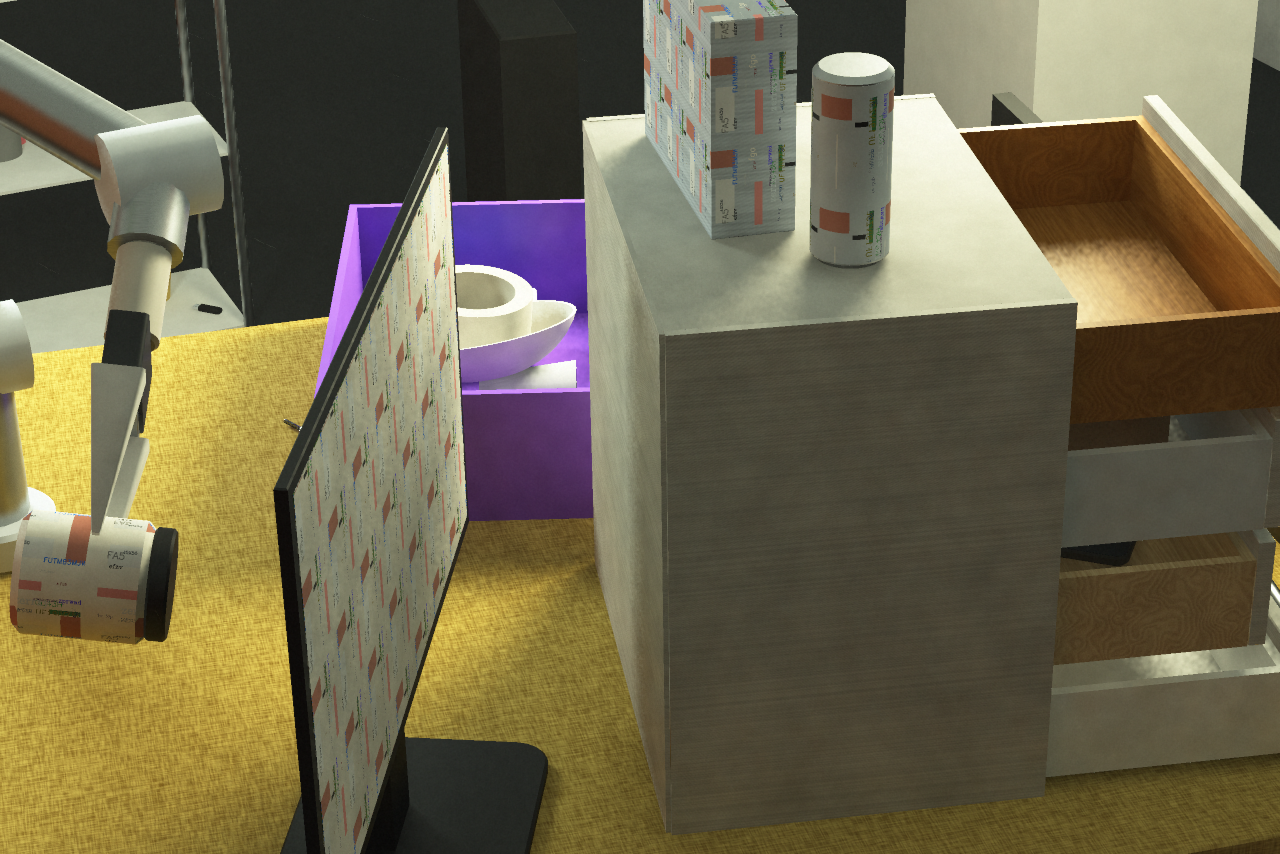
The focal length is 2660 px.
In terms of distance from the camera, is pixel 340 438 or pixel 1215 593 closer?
pixel 340 438

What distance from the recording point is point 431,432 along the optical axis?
185.4cm

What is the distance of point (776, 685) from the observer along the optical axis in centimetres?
180.8

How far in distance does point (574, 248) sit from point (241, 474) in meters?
0.426

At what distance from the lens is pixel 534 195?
14.582ft

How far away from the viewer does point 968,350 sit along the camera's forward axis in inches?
67.27

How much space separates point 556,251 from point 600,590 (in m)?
0.515

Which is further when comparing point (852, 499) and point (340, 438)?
point (852, 499)

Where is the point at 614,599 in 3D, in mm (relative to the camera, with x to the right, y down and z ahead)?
(-20, 133, 2057)

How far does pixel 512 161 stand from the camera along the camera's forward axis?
440.6 centimetres

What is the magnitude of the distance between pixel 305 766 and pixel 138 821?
1.351 feet

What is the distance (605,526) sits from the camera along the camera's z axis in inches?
81.75

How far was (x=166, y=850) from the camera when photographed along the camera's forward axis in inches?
72.73

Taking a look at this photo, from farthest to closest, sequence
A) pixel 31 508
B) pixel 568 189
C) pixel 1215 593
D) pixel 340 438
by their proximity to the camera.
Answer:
1. pixel 568 189
2. pixel 31 508
3. pixel 1215 593
4. pixel 340 438

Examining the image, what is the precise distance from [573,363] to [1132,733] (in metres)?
0.663

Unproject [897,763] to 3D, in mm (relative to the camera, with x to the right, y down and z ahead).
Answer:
(179, 234, 1854)

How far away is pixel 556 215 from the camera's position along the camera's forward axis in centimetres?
253.9
